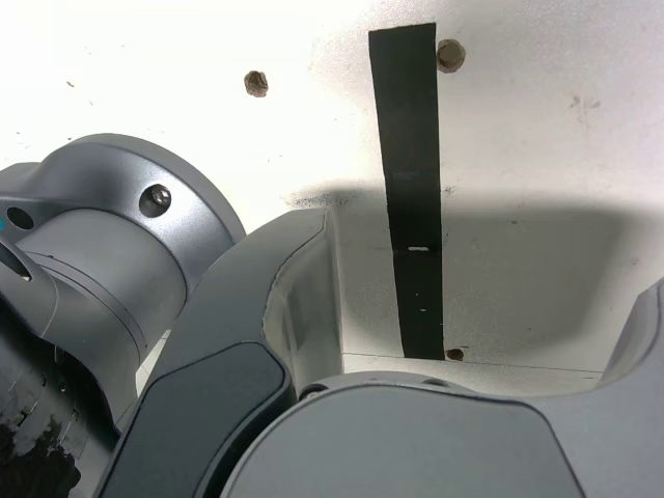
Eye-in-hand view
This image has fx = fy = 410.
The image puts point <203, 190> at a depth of 163 mm.
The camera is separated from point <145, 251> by 156 mm.
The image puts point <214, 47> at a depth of 135 mm.
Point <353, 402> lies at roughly 60 mm from the camera.
